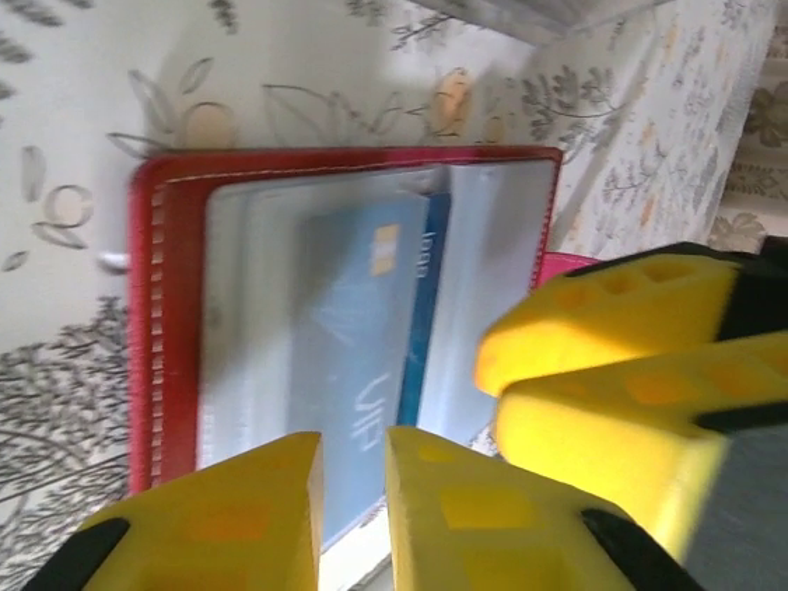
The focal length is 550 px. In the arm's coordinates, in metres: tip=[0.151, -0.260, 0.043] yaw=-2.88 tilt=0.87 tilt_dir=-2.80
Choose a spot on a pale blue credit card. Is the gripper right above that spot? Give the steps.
Pale blue credit card: at (354, 325)
Where the gripper would land: (275, 407)
Gap right in the image ≈ 0.023 m
Gap up in the image ≈ 0.008 m
Image right, in the arm's axes = (cos(yaw), sin(yaw)) = (cos(-2.88), sin(-2.88)) = (-0.966, -0.259)
Image up, in the arm's axes = (-sin(yaw), cos(yaw)) = (0.259, -0.966)
Move = gap right * image right + gap up * image up = 0.023 * (-0.966, -0.259) + 0.008 * (0.259, -0.966) = (-0.020, -0.014) m
Goal = tip + move = (0.151, -0.260) + (-0.020, -0.014) = (0.131, -0.274) m
Distance to move = sqrt((-0.020)^2 + (-0.014)^2) = 0.024 m
Lined up (within 0.02 m)? 0.024 >= 0.02, so no
